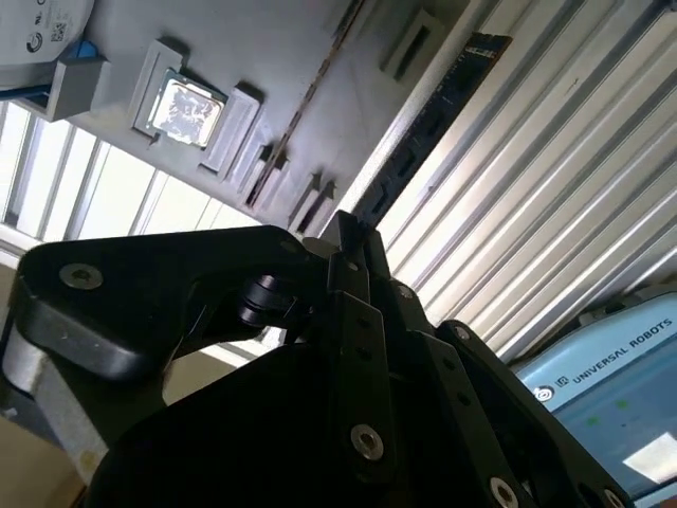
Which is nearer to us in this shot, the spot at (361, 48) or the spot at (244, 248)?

The spot at (244, 248)

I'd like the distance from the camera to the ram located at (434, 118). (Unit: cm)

13.5 centimeters

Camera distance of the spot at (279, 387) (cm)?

7.6 centimeters

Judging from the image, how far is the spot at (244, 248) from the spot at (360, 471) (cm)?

5.9 centimeters

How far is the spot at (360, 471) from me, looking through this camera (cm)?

5.7 centimeters

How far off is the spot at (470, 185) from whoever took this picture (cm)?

28.0 centimeters

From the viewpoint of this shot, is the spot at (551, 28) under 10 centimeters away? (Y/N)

N

